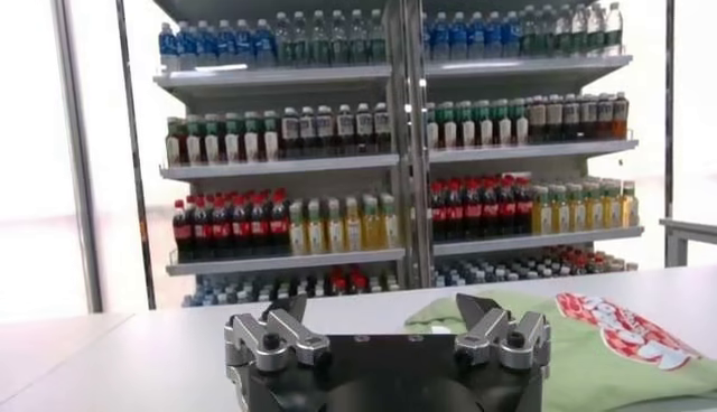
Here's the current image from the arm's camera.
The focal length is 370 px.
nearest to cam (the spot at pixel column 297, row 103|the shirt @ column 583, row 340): The shirt @ column 583, row 340
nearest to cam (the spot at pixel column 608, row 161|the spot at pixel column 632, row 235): The spot at pixel column 632, row 235
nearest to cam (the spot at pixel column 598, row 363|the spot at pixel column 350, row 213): The spot at pixel column 598, row 363
